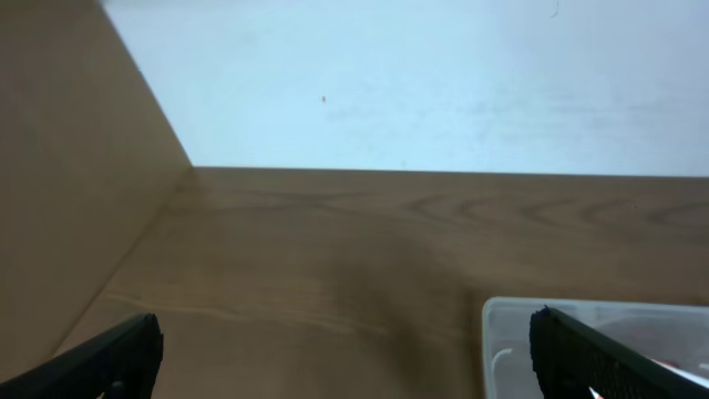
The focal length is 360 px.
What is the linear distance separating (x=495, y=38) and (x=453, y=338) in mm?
441

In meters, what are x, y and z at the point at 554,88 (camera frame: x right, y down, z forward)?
(0.316, -0.179, 0.573)

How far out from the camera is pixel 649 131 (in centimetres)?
59.4

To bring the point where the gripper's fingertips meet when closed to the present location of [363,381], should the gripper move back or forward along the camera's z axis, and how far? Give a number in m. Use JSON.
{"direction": "forward", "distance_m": 0.367}

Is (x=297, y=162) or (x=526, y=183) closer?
(x=526, y=183)

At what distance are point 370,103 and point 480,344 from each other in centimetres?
43.0

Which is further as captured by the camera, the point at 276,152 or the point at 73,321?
the point at 276,152

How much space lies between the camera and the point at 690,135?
0.587 m

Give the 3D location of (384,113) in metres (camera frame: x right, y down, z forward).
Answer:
(0.051, -0.158, 0.661)

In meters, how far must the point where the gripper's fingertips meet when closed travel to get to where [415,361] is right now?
0.425

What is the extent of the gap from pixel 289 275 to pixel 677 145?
68.9 centimetres

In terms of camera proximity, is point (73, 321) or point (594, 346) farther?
point (73, 321)

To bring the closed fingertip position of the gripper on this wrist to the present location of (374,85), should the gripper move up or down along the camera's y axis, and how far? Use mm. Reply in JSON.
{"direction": "up", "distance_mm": 232}

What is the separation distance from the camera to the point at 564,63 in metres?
0.544

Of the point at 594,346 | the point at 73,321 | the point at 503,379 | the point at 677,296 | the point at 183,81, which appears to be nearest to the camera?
the point at 594,346

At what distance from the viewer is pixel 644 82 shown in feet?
1.776

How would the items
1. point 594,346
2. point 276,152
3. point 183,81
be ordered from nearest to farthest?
point 594,346 → point 183,81 → point 276,152

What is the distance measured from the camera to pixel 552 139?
2.088 ft

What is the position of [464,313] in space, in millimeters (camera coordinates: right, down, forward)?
(154, 162, 513)

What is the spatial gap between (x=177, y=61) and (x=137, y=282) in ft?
1.327

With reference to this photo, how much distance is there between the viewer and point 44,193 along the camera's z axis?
528mm

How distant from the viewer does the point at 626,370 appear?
0.063 meters

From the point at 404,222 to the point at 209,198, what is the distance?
0.414 m

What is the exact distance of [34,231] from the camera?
1.701 feet

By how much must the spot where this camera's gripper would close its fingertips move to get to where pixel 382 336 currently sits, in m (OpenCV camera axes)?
(0.037, 0.157, 0.407)

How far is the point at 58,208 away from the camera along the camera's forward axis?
549 mm

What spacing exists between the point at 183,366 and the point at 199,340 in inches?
1.52
